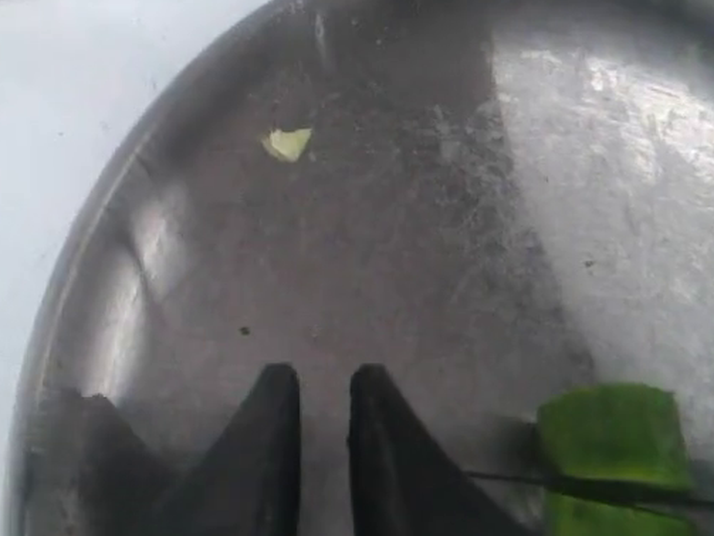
What's the camera's distance to the plate at (362, 231)? No need to be exact.
17 centimeters
Depth of pixel (172, 341) from the viewer? No need to be exact.
14 centimeters
How far does the camera sit from pixel (308, 68)? No need to be exact.
17 centimeters
How much distance separates the camera from pixel (584, 379)? No need to be exact.
17 centimeters
How much distance separates the camera from pixel (453, 366)? No need to be exact.
16 centimeters
